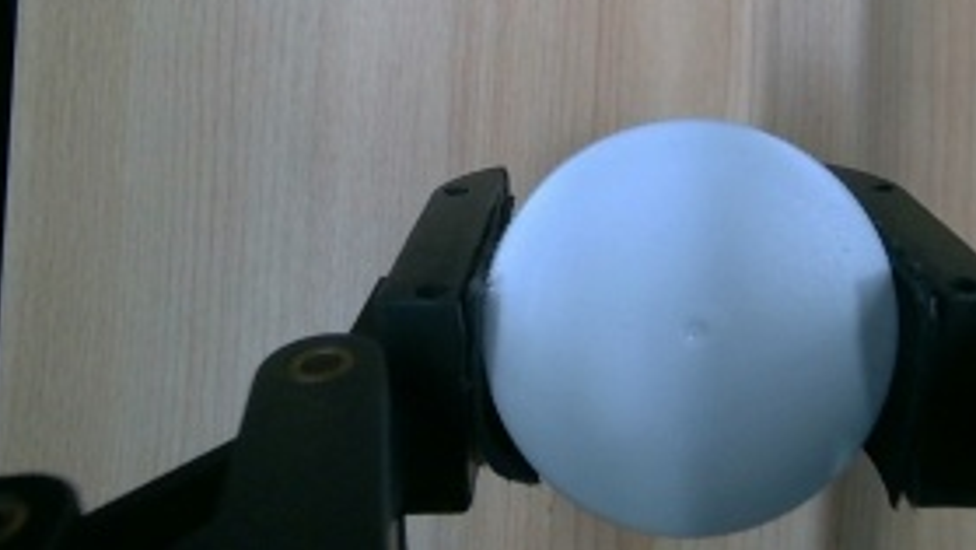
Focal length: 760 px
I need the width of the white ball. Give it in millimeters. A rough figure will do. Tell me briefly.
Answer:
To fit around the white ball, the fingers should spread 42mm.
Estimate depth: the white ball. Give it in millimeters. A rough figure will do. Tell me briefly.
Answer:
The camera is separated from the white ball by 76mm.
